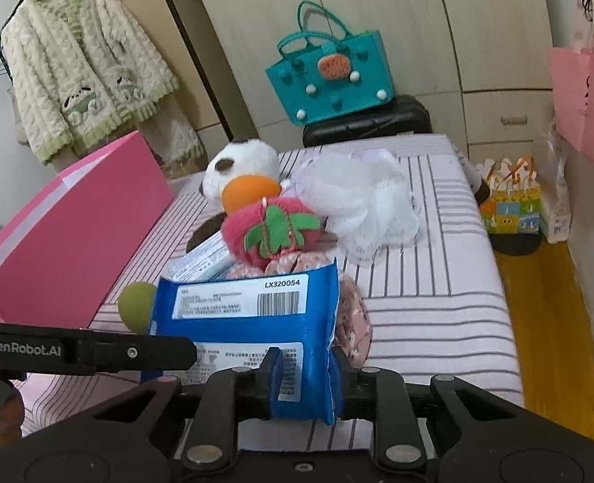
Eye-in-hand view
Question: Need to know the nearer one: point (x=517, y=402) or point (x=334, y=252).
Answer: It looks like point (x=517, y=402) is nearer.

Question: How far do you reckon point (x=517, y=402) is from point (x=211, y=220)?
Answer: 26.9 cm or so.

Question: Give me the range from the camera to point (x=264, y=259).
Answer: It's roughly 22.2 cm from the lens.

Question: how far away is point (x=83, y=141) from the camera in this shot
Answer: 88.4 cm, roughly.

Question: quick q: point (x=45, y=229) under 20 cm from the cam?
Answer: no

Question: Does point (x=211, y=220) appear deeper in the image than point (x=119, y=410)?
Answer: yes

